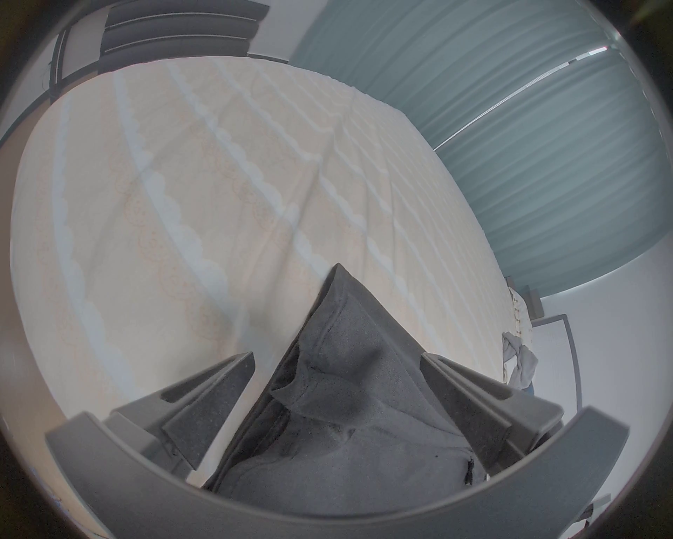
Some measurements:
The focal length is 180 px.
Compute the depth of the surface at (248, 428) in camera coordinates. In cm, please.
7.6 centimetres
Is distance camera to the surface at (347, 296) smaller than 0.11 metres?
no
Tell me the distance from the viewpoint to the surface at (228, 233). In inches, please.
4.3 inches
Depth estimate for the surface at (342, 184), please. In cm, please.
20.1 centimetres
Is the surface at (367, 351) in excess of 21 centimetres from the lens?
no
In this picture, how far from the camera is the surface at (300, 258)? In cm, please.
14.0 centimetres
